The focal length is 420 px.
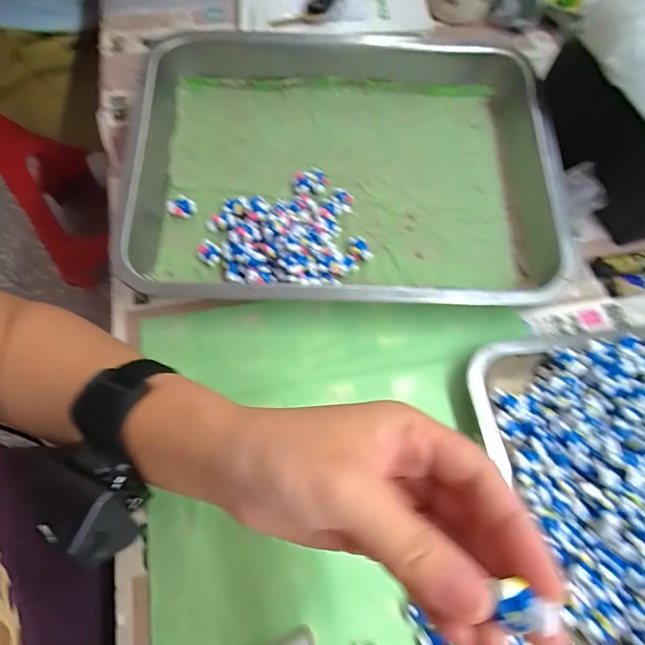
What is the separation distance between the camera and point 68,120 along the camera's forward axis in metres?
0.84

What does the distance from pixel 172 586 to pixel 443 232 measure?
0.34m

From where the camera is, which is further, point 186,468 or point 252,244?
point 252,244

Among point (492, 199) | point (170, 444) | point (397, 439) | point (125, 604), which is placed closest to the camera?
point (397, 439)

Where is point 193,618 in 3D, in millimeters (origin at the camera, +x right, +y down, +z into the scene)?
(-80, 182, 247)

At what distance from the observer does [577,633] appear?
24.5cm

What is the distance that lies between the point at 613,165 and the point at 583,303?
0.13 metres

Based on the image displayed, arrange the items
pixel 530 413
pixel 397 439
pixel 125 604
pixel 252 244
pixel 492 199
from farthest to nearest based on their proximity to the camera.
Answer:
pixel 492 199 > pixel 252 244 > pixel 530 413 > pixel 125 604 > pixel 397 439

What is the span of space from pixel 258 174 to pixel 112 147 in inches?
6.01

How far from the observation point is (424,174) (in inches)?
16.00

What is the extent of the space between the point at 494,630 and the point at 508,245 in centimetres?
31.6

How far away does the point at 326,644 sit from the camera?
24.2 cm

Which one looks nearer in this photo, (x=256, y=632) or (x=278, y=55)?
(x=256, y=632)

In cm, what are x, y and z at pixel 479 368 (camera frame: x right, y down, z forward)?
(11.2, 3.3, 30.6)

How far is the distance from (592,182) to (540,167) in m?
0.05

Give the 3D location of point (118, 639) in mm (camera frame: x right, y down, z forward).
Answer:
(-120, 185, 233)

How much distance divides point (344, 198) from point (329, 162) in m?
0.06

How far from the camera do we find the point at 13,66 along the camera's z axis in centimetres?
75.9

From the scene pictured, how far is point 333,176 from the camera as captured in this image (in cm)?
40.0

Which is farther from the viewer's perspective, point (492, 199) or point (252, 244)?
point (492, 199)

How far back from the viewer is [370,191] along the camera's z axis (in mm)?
390

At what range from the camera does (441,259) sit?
1.221 ft

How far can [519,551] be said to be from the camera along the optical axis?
0.441ft
